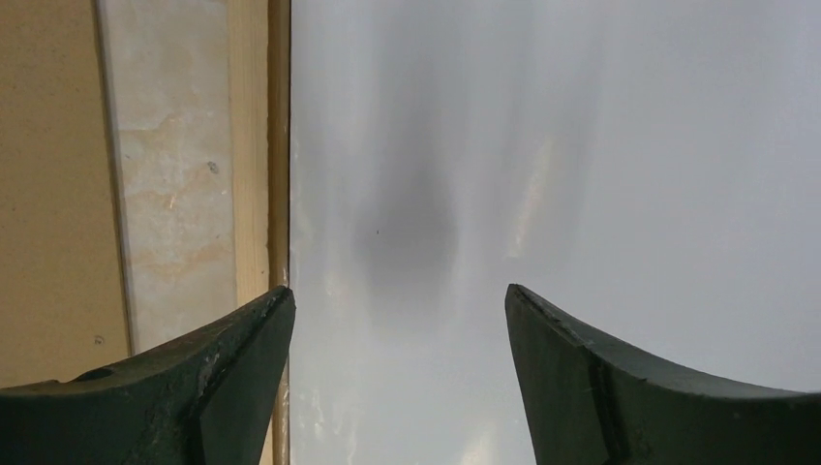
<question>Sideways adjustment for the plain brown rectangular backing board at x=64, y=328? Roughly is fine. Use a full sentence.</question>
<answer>The side offset from the fingertips to the plain brown rectangular backing board at x=64, y=328 works out to 17 cm to the left.</answer>
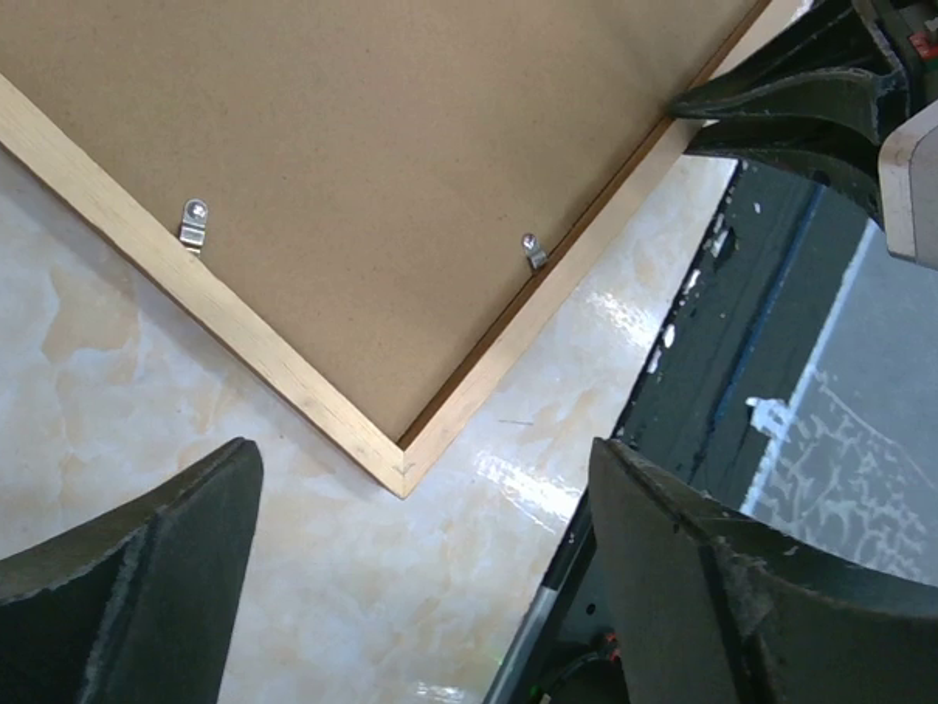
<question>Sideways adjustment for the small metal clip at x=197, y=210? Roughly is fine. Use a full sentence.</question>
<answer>The side offset from the fingertips to the small metal clip at x=197, y=210 works out to 8 cm to the left.</answer>
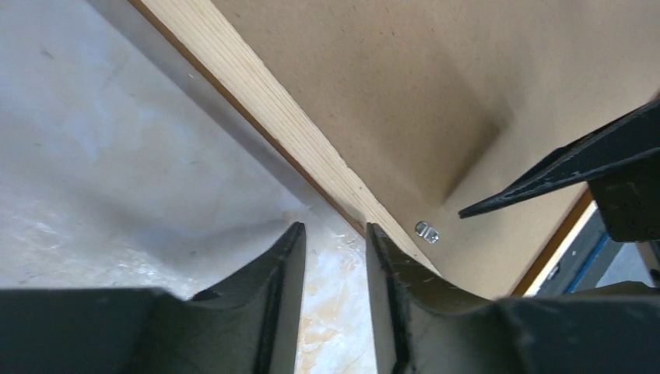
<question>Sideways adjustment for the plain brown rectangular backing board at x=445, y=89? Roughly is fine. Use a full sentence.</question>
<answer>The side offset from the fingertips to the plain brown rectangular backing board at x=445, y=89 works out to 6 cm to the right.</answer>
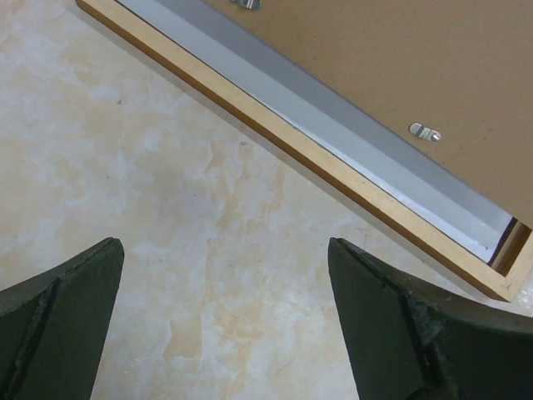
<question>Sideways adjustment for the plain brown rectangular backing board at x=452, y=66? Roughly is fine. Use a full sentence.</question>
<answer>The side offset from the fingertips to the plain brown rectangular backing board at x=452, y=66 works out to 14 cm to the right.</answer>
